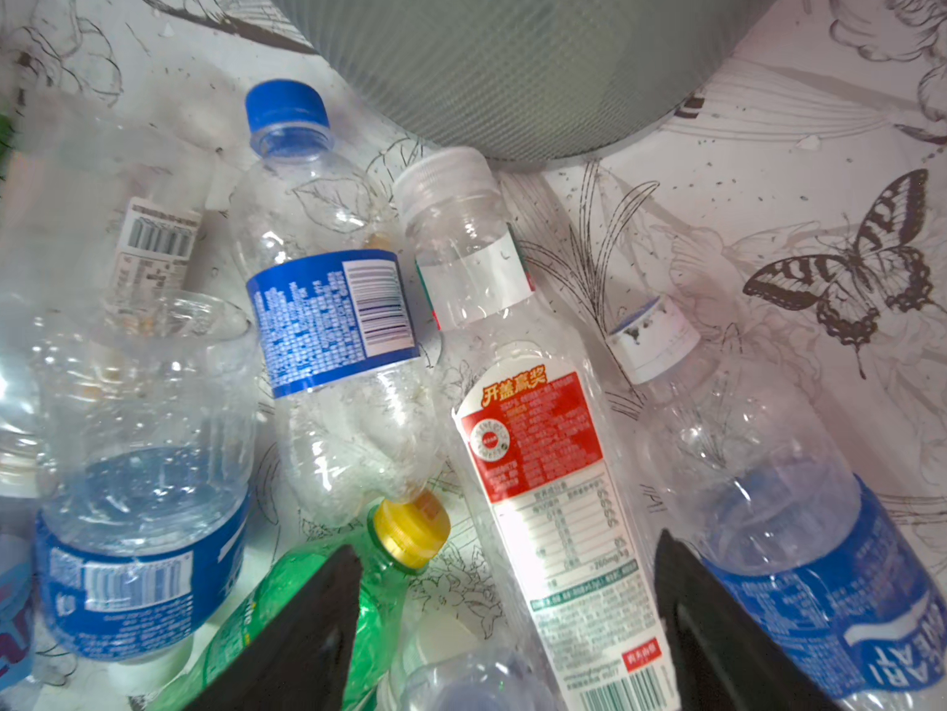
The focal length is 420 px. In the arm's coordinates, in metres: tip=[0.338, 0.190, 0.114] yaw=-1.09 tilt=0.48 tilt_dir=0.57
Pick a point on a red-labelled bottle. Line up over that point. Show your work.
Red-labelled bottle: pixel (534, 460)
Where the gripper would land: (514, 503)
Gap right in the picture ≈ 0.006 m
Gap up in the picture ≈ 0.012 m
Picture right, in the arm's axes = (cos(yaw), sin(yaw)) = (cos(-1.09), sin(-1.09)) = (0.462, -0.887)
Picture up, in the arm's axes = (-sin(yaw), cos(yaw)) = (0.887, 0.462)
Move = gap right × picture right + gap up × picture up = 0.006 × (0.462, -0.887) + 0.012 × (0.887, 0.462) = (0.013, 0.000) m
Target = tip + move = (0.338, 0.190) + (0.013, 0.000) = (0.351, 0.190) m
Length of the move = √(0.013² + 0.000²) = 0.013 m
Lined up already (within 0.02 m)? 0.013 < 0.02, so yes
